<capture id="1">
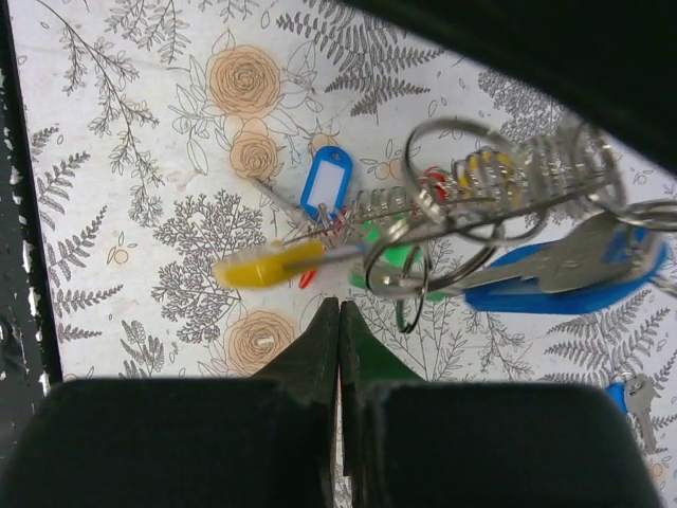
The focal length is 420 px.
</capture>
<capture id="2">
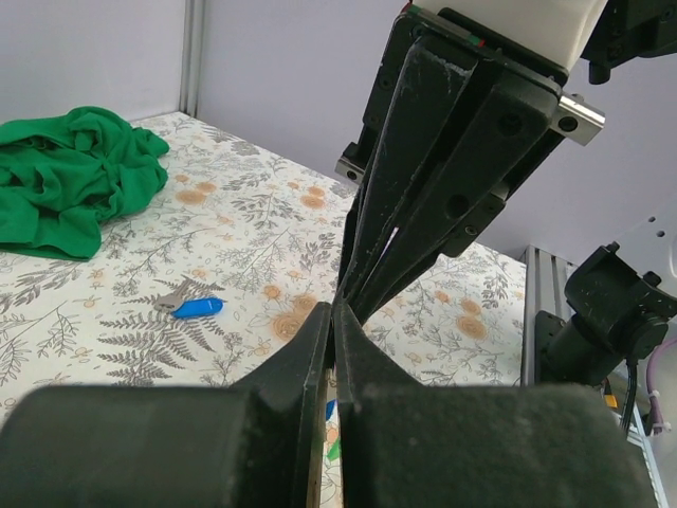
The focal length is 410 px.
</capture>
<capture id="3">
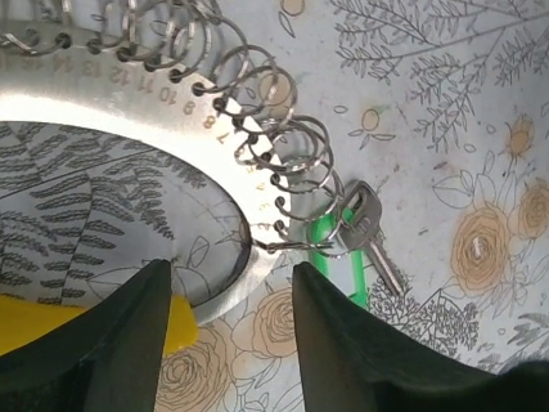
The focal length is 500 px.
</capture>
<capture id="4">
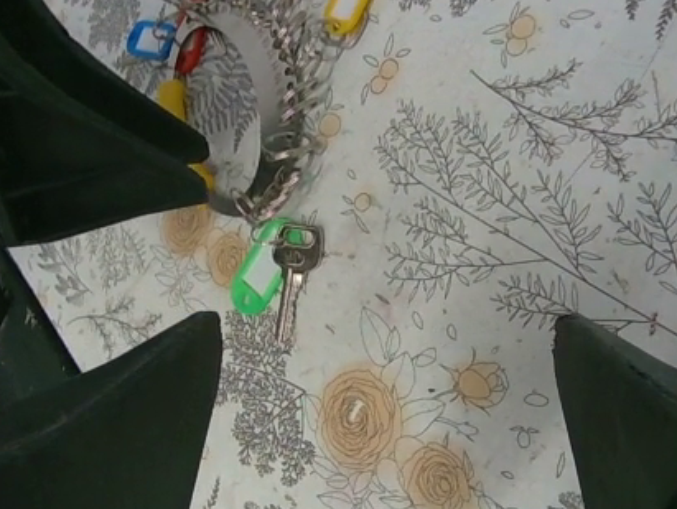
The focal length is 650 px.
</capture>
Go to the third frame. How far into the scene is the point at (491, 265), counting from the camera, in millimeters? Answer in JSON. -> {"value_mm": 238}
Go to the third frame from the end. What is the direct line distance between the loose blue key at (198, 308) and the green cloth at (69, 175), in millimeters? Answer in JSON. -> {"value_mm": 209}
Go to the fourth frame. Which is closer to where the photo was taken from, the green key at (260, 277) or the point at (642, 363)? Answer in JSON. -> {"value": "point at (642, 363)"}
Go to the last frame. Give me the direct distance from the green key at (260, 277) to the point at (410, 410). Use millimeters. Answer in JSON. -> {"value_mm": 98}
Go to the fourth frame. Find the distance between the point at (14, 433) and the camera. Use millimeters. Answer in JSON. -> {"value_mm": 81}
